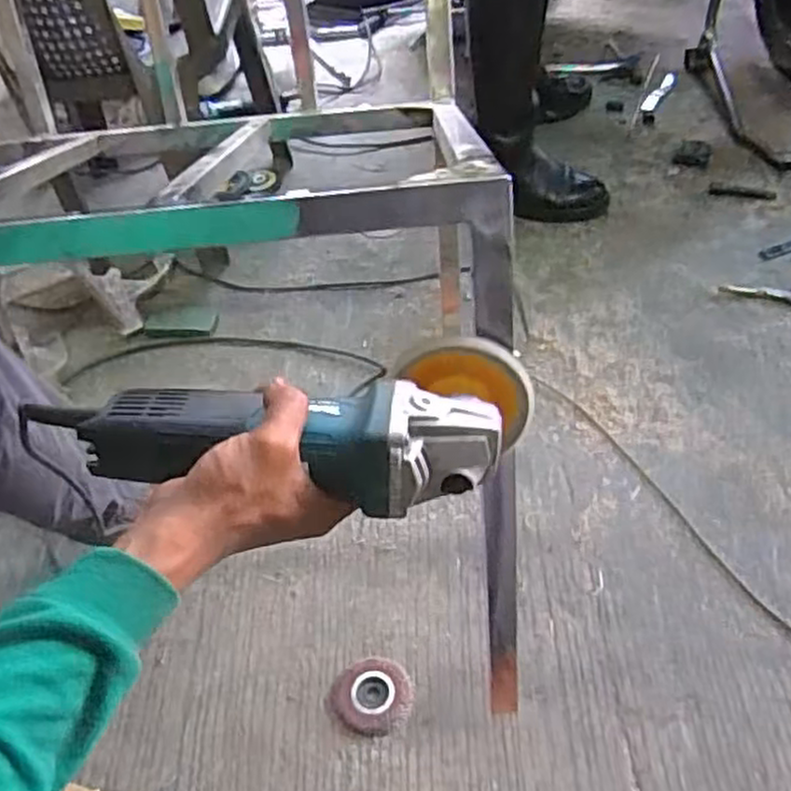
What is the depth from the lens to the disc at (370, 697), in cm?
84.4
